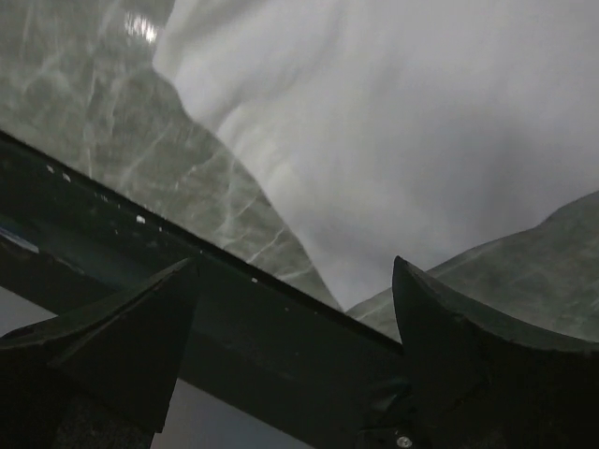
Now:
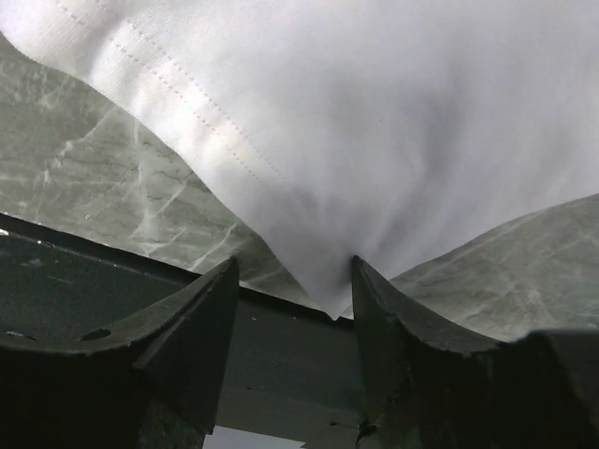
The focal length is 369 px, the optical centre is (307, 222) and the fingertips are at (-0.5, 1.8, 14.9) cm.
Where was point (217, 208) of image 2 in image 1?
[272, 217]
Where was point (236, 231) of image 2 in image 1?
[282, 235]
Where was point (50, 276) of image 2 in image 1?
[160, 255]
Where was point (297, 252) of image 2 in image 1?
[324, 255]
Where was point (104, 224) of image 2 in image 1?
[201, 221]
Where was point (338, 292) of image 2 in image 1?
[349, 292]
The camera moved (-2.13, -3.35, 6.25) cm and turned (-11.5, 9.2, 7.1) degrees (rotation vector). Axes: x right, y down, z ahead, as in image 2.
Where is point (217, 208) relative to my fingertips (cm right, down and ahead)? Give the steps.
Same point in image 1: (272, 217)
Lens distortion: small
With the camera's turn undone = (272, 217) rotated by (11.5, -9.2, -7.1) degrees = (204, 149)
Disparity in y = 149 − 208 = -59 px
Pixels from centre = 149 − 222 = -73 px
Depth = (focal length × move down − pixels from centre × move ahead) ÷ disparity = (369 × (-3.35) − (-73) × 6.25) ÷ (-59) = (-1236.15 − (-456.25)) ÷ (-59) = -779.9 ÷ (-59) = 13.2 cm
Right of the camera = (x − centre x) × depth ÷ focal length = (217 − 307) × 13.2 ÷ 369 = -3.2 cm
Down from the camera = (y − centre y) × depth ÷ focal length = (208 − 222) × 13.2 ÷ 369 = -0.5 cm
Offset = (right, down, depth) − fingertips = (-3.2, -0.5, 13.2) − (-0.5, 1.8, 14.9) = (-2.7, -2.3, -1.7) cm
Between the fingers? no
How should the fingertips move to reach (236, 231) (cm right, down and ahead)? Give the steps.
Same point in image 1: (282, 235)
Lens distortion: small
With the camera's turn undone = (282, 235) rotated by (11.5, -9.2, -7.1) degrees = (218, 167)
Disparity in y = 167 − 231 = -64 px
Pixels from centre = 167 − 222 = -55 px
Depth = (focal length × move down − pixels from centre × move ahead) ÷ disparity = (369 × (-3.35) − (-55) × 6.25) ÷ (-64) = (-1236.15 − (-343.75)) ÷ (-64) = -892.4 ÷ (-64) = 13.9 cm
Right of the camera = (x − centre x) × depth ÷ focal length = (236 − 307) × 13.9 ÷ 369 = -2.7 cm
Down from the camera = (y − centre y) × depth ÷ focal length = (231 − 222) × 13.9 ÷ 369 = 0.3 cm
Offset = (right, down, depth) − fingertips = (-2.7, 0.3, 13.9) − (-0.5, 1.8, 14.9) = (-2.2, -1.5, -1.0) cm
Between the fingers? maybe
